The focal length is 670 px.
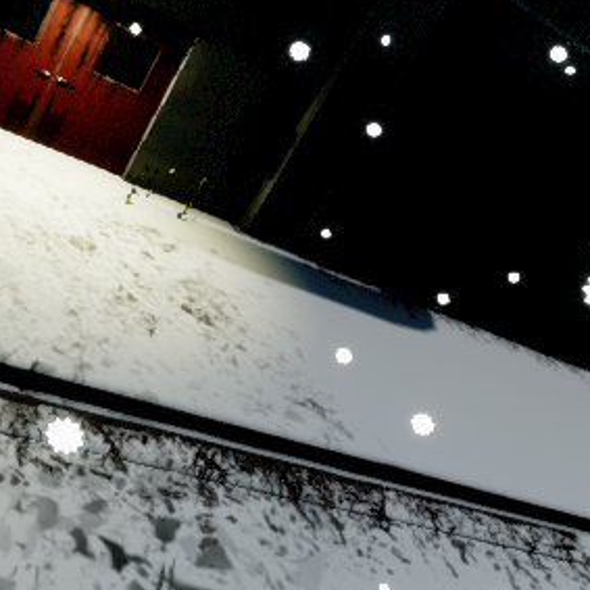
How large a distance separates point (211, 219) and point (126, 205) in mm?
1718

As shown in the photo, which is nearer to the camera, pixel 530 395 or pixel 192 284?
pixel 192 284

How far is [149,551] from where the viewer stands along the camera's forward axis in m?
4.53

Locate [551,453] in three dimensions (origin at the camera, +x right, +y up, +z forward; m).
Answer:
(3.10, -1.82, 9.53)

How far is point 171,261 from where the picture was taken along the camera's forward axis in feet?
25.5

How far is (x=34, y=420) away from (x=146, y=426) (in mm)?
959

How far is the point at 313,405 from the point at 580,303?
355 inches

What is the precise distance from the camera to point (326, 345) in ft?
27.3

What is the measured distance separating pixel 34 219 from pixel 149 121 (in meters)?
2.92

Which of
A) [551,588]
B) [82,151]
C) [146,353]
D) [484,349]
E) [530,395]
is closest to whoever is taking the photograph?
[146,353]

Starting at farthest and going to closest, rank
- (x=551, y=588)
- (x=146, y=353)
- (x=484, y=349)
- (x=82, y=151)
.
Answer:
(x=484, y=349)
(x=82, y=151)
(x=551, y=588)
(x=146, y=353)

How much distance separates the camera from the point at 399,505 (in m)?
6.69

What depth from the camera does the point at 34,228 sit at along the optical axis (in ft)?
21.4

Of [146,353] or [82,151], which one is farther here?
[82,151]

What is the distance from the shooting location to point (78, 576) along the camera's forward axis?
4072 millimetres

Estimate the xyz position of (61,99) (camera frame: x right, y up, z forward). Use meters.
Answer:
(-3.14, 2.62, 8.31)

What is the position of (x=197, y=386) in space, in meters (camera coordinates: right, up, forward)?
(-0.86, -0.72, 5.83)

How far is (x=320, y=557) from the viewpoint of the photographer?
5.53m

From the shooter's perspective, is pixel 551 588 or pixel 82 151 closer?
pixel 551 588

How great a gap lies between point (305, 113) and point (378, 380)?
3891mm

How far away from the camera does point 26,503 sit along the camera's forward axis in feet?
13.8

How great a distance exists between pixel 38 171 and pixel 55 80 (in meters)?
1.38

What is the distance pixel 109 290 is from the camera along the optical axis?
636 centimetres
